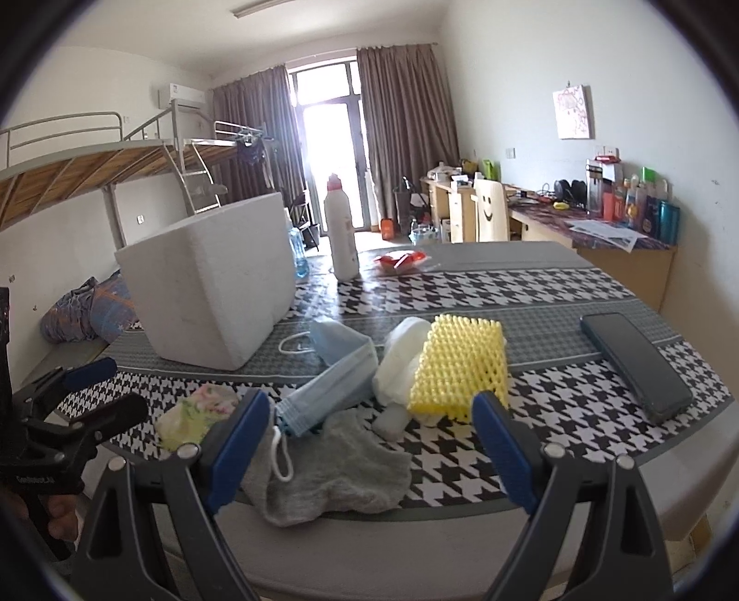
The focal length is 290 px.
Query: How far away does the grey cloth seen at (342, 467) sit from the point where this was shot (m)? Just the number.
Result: 0.154
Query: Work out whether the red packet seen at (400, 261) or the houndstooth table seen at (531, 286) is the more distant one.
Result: red packet
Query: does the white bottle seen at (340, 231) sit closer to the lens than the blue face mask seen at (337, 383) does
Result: no
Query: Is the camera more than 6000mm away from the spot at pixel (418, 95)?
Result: no
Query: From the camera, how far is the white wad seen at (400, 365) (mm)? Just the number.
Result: 228
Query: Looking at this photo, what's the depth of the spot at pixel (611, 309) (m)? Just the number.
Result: 0.284
